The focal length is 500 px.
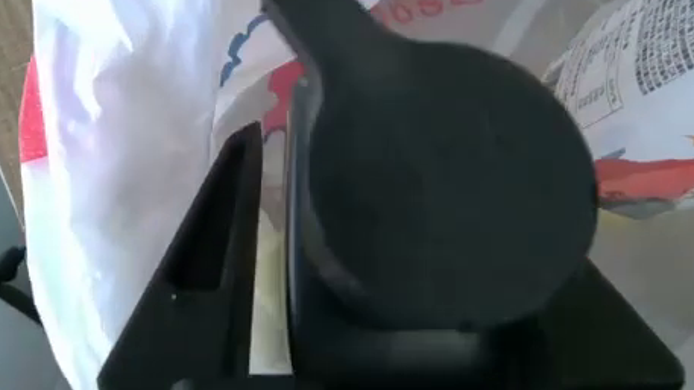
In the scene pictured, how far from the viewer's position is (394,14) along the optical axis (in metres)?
0.207

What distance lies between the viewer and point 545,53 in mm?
216

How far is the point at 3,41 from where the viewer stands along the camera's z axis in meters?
0.183

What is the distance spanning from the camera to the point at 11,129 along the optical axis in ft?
0.595
